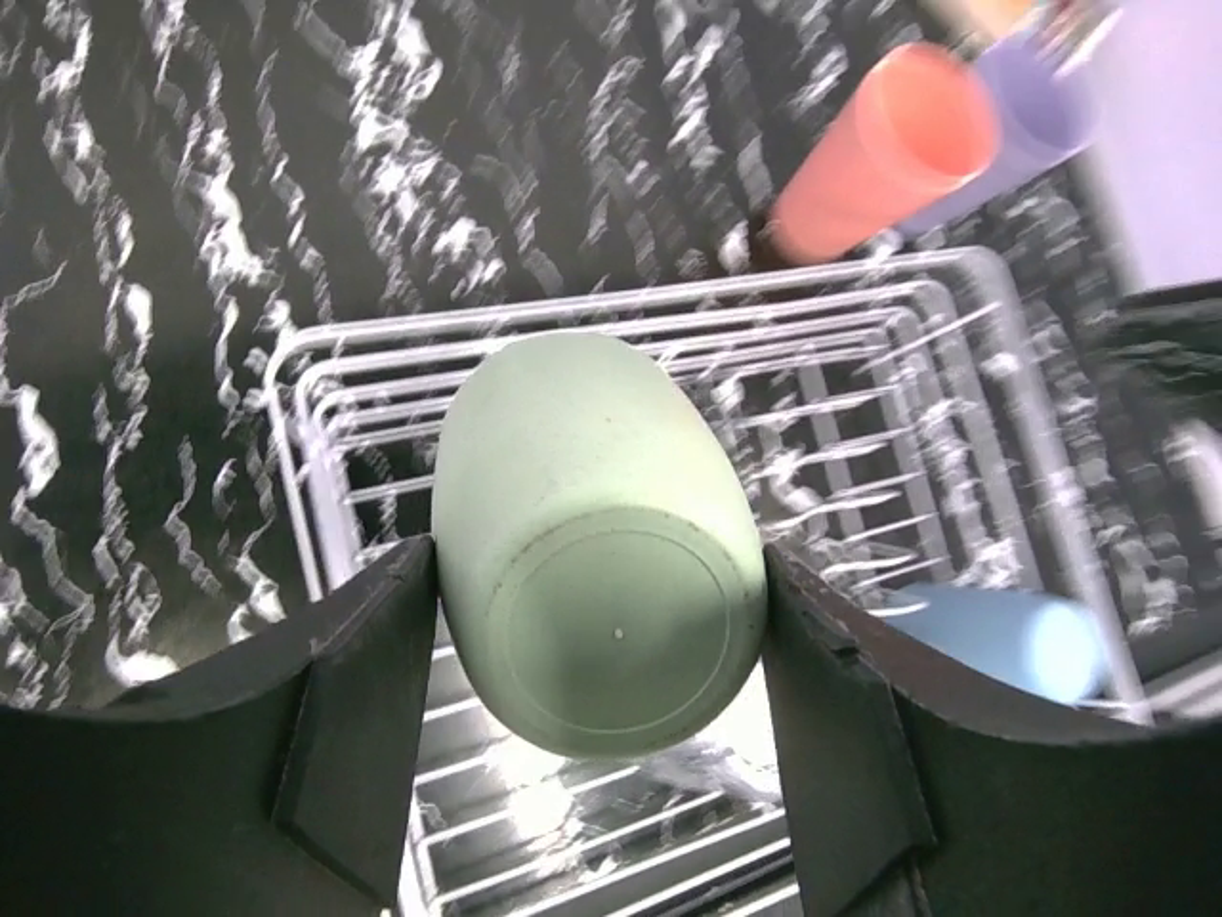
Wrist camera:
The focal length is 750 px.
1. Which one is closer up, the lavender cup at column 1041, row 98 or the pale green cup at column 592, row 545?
the pale green cup
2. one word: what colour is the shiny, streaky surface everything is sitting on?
Black
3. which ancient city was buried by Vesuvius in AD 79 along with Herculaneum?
Pompeii
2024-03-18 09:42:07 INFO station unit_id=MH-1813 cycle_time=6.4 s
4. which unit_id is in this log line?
The unit_id is MH-1813.
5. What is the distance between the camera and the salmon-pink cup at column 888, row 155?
16.4 in
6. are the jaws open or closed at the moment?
They're closed on an object, but held apart by its width.
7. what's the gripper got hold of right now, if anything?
It's holding a pale green cup with its base facing the camera.
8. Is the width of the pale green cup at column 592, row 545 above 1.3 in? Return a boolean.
true
